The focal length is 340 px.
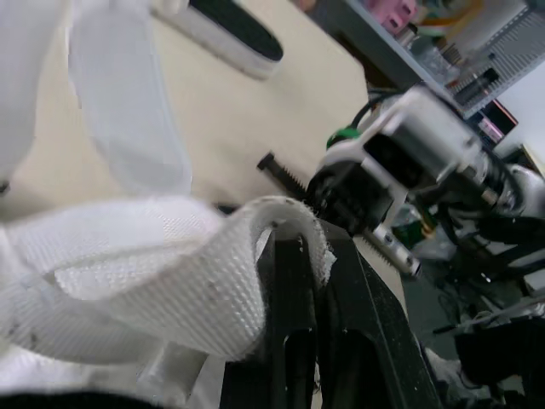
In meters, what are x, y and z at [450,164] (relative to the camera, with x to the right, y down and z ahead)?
(0.086, -0.020, 0.162)

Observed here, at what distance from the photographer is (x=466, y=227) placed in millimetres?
349

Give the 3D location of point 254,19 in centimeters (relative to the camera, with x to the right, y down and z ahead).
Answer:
(-2.2, -20.7, 37.0)

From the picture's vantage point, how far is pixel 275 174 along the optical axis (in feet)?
0.76

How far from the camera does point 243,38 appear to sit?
1.055 ft

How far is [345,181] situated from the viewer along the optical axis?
194mm

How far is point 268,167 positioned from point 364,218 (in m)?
0.08

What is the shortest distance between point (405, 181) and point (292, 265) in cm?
13.8

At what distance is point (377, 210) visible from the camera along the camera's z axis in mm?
193

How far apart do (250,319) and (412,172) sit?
0.14 meters

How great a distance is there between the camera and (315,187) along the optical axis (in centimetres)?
21.5

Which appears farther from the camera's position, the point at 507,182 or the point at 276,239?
the point at 507,182

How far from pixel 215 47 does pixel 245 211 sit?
284 millimetres

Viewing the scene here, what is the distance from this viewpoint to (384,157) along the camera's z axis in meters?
0.18

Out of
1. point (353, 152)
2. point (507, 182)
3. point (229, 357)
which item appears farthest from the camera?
point (507, 182)

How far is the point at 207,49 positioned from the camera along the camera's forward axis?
308mm

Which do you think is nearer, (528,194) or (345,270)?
(345,270)
